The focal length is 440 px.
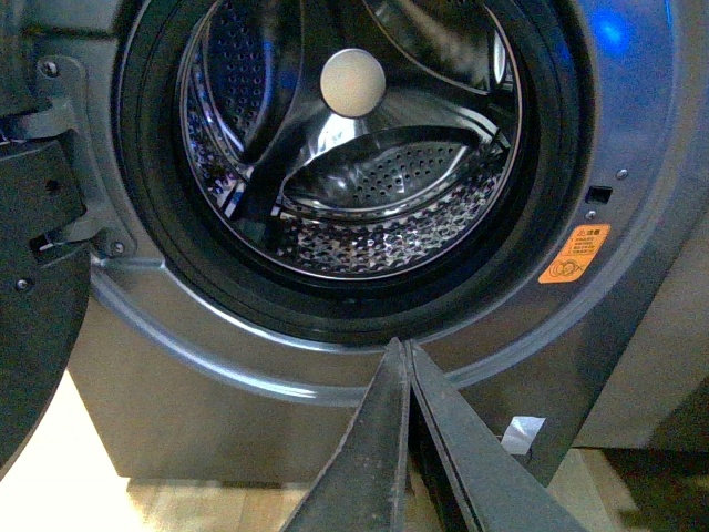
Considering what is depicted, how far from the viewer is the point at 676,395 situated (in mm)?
505

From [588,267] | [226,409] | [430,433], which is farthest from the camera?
[226,409]

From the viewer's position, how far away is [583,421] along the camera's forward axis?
1.642 ft

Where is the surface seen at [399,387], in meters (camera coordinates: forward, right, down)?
(0.081, 0.008, 0.021)

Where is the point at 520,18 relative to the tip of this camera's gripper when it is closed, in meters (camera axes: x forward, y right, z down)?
(0.180, 0.097, -0.182)

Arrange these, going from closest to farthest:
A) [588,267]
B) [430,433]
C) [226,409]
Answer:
[430,433] → [588,267] → [226,409]

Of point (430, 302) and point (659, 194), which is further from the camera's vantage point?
point (430, 302)

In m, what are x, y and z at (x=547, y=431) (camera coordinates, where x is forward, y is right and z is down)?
(0.512, 0.226, 0.186)

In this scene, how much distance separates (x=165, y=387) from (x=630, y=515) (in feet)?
2.026

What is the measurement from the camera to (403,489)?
61 mm

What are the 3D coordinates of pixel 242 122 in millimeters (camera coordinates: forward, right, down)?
(776, -197, -264)

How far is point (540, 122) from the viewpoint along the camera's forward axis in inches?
12.71

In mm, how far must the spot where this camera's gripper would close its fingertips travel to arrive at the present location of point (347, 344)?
360

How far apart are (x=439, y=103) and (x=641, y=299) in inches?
19.66

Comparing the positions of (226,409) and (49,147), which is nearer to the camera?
(49,147)

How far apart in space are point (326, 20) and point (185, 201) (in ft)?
1.451

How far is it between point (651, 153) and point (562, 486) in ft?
1.601

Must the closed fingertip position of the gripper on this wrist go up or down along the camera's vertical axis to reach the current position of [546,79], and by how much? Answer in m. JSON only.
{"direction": "up", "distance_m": 0.152}

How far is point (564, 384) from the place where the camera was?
0.461 m

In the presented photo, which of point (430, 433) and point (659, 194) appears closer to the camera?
point (430, 433)

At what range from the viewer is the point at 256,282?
447 millimetres

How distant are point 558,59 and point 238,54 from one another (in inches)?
22.40

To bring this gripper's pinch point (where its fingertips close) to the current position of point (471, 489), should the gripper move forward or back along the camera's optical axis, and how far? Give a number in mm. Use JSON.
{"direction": "back", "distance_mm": 42}

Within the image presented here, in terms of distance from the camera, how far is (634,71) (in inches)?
11.37

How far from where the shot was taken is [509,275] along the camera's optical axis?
1.311 feet

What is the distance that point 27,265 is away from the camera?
0.307m

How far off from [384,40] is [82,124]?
52.1 centimetres
